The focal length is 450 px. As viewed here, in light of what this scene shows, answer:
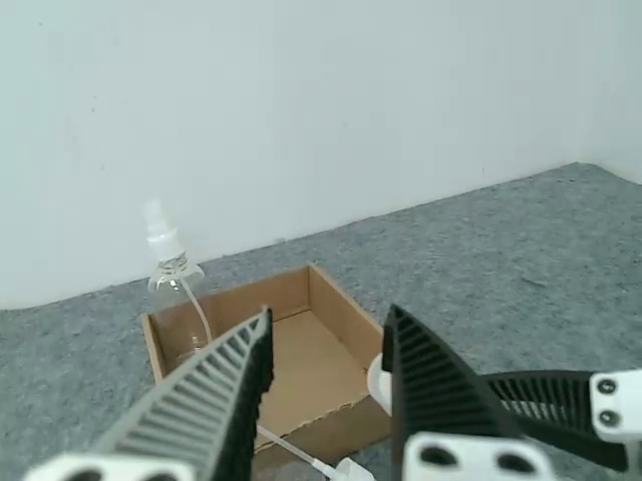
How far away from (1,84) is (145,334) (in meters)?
0.25

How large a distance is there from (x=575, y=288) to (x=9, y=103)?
54.1cm

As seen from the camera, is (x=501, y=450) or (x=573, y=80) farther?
(x=573, y=80)

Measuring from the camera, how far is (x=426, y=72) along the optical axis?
553 millimetres

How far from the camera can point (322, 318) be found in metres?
0.41

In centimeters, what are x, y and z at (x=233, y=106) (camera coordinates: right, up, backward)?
(-9.0, 14.3, -46.9)

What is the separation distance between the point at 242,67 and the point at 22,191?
0.24m

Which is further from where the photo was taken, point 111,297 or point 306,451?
point 111,297

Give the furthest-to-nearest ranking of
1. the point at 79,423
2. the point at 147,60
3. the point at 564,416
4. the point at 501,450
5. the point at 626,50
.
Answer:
the point at 626,50 > the point at 147,60 > the point at 79,423 > the point at 564,416 > the point at 501,450

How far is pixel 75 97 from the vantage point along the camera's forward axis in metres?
0.41

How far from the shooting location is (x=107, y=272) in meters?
0.48

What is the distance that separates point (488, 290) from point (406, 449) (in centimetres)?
39.2

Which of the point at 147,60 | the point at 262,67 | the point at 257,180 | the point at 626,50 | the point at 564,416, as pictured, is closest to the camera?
the point at 564,416

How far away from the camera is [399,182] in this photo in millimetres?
610

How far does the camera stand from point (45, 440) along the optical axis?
0.32m

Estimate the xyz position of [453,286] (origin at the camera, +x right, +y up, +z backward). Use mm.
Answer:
(135, -42, -454)

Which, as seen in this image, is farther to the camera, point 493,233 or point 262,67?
point 493,233

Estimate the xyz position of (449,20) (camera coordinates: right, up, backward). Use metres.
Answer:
(0.154, 0.265, -0.537)

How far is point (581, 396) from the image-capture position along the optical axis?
0.14 meters

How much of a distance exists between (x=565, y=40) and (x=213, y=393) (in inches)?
28.37

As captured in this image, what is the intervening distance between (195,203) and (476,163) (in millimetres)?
405

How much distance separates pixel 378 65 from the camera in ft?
1.71

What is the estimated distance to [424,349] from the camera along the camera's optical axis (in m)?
0.10
